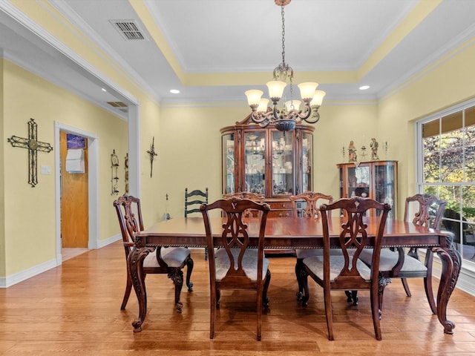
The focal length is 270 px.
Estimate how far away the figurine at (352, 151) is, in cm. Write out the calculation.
Opposite edges: (351, 140), (352, 162)
True span ≈ 35.8 cm
Span in the image = sqrt((352 - 351)^2 + (162 - 140)^2) = 22 px
Depth = focal length * true span / span in the image = 270 * 35.8 / 22 = 439.4 cm
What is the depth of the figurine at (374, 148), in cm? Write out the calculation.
Opposite edges: (374, 138), (374, 160)
True span ≈ 35.3 cm
Span in the image = 160 - 138 = 22 px
Depth = focal length * true span / span in the image = 270 * 35.3 / 22 = 433.2 cm
